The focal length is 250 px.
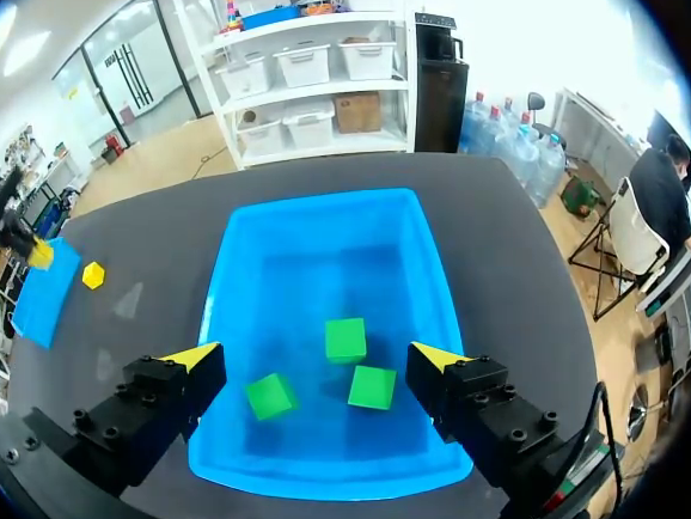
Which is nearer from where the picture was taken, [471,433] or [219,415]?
[471,433]

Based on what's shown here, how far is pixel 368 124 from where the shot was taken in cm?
142.6

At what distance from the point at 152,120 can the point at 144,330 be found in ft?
12.849

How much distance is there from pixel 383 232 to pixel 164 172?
2.475 metres

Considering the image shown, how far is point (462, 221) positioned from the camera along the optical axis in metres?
0.284

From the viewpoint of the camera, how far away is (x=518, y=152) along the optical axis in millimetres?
991

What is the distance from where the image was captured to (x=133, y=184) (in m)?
1.841

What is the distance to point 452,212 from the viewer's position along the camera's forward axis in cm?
29.3

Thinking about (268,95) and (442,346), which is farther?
(268,95)

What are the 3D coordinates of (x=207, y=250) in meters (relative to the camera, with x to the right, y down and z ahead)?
(-0.177, -0.012, 0.291)

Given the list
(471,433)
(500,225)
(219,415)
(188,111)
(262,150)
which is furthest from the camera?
(188,111)

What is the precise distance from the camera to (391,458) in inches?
5.83

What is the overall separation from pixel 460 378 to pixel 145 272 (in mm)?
388

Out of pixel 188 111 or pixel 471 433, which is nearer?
pixel 471 433

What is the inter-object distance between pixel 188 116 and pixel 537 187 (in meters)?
3.830

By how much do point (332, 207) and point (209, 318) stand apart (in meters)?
0.137

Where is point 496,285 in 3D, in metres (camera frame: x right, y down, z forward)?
(0.160, 0.027, 0.232)

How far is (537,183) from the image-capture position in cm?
106.5

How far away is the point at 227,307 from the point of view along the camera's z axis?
0.186 m

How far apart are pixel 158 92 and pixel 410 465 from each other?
405.1cm

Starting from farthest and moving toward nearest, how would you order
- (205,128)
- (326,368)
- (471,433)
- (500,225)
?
(205,128)
(500,225)
(326,368)
(471,433)

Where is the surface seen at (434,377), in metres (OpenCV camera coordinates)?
(0.035, 0.045, 0.086)

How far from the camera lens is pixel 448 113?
126.2cm
